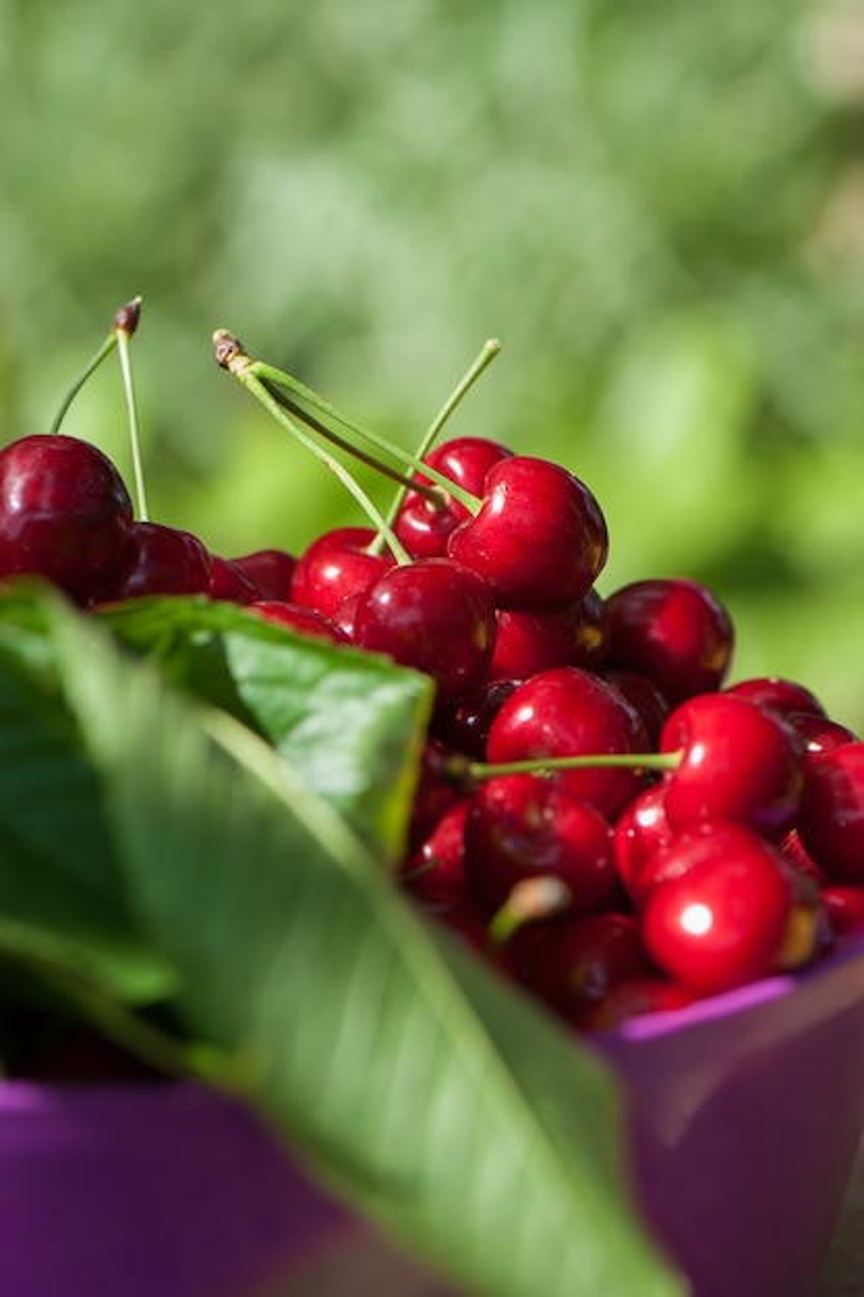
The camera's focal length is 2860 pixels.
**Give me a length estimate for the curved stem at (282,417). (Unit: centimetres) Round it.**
about 5 centimetres

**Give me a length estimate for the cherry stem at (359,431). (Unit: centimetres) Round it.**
about 4 centimetres

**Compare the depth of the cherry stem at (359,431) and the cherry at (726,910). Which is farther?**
the cherry stem

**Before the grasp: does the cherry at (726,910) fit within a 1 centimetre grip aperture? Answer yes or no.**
no

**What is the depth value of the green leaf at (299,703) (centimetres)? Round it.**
about 36 centimetres

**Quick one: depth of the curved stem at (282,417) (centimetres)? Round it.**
about 44 centimetres

